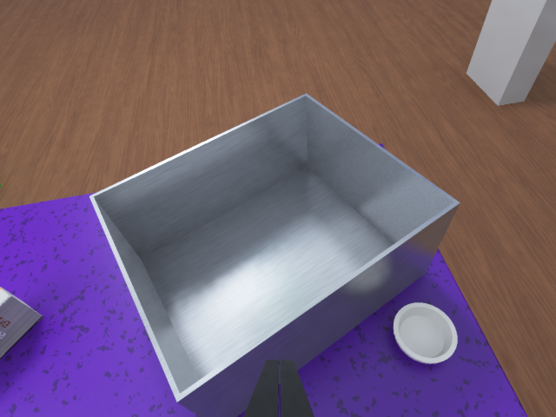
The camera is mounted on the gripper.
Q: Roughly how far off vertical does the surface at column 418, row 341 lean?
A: 90°
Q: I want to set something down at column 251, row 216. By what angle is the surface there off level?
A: 0°
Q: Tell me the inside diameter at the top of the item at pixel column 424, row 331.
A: 4.3 cm
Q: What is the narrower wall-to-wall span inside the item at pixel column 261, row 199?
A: 18.3 cm
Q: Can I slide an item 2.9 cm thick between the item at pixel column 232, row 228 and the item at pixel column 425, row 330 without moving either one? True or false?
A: False
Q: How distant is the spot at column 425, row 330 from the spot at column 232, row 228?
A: 21.6 cm
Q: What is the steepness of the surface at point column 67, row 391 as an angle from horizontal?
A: 0°
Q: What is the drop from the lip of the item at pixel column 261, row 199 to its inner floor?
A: 10.3 cm
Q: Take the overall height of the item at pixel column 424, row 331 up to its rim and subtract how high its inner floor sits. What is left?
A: 1.1 cm
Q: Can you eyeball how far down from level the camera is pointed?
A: 51°
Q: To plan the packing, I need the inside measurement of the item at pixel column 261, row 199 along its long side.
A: 22.3 cm
